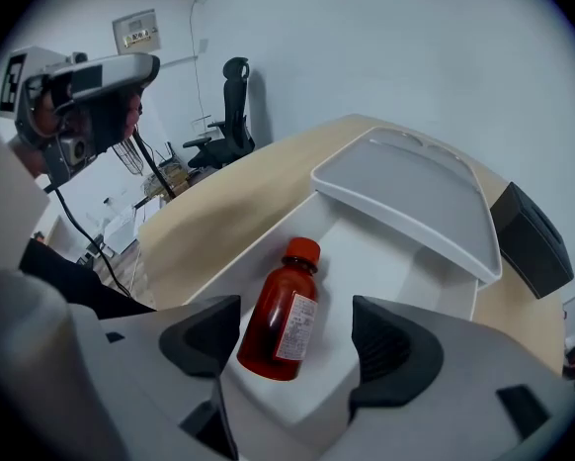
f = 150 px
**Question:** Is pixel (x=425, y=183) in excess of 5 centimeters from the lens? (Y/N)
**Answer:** Y

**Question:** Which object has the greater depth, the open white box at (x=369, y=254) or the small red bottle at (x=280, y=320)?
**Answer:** the open white box

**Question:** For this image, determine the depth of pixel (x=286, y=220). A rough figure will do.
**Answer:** 12 centimeters

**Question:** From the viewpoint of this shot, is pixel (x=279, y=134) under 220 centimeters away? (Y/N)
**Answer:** Y

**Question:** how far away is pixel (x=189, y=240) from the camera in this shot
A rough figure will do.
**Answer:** 21 centimeters

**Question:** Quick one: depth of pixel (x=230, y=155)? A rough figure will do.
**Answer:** 108 centimeters

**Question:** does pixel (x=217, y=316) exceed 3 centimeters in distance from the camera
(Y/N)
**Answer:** Y

